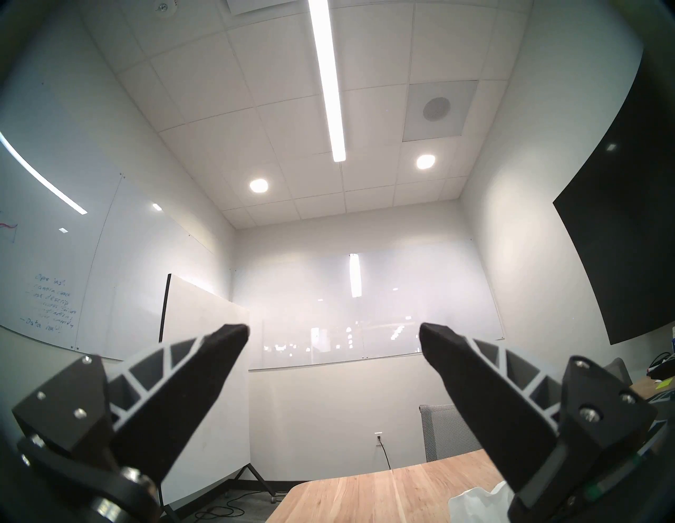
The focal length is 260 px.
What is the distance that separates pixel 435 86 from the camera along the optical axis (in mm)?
1910

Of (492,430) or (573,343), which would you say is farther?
(573,343)

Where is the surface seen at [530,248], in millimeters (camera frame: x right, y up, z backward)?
(1635, 92, -1989)

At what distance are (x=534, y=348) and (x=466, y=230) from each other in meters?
1.592

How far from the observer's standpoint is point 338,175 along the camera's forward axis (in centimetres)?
276.5

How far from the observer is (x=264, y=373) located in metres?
2.680

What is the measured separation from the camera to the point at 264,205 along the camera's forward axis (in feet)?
10.113

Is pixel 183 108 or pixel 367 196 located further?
pixel 367 196

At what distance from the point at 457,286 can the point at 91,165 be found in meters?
3.403

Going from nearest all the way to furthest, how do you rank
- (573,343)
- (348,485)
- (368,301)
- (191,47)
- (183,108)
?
1. (348,485)
2. (191,47)
3. (573,343)
4. (183,108)
5. (368,301)

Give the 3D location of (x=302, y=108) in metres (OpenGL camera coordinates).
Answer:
(-0.273, 1.242, -2.013)

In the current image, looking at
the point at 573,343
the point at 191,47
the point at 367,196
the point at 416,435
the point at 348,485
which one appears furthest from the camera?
the point at 367,196

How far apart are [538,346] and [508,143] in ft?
5.875

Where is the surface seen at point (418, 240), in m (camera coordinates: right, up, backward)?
(1.018, 0.234, -3.136)

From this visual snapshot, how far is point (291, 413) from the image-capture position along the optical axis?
2.479 meters

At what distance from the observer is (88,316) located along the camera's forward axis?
122.2 centimetres

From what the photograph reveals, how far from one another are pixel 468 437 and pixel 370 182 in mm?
2553

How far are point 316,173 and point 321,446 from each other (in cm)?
276.5

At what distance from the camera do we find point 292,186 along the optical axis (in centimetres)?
283.1

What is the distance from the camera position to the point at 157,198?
1.973 metres

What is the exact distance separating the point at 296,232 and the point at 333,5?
2436 mm

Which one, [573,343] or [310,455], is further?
[310,455]

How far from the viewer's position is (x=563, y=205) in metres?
1.417
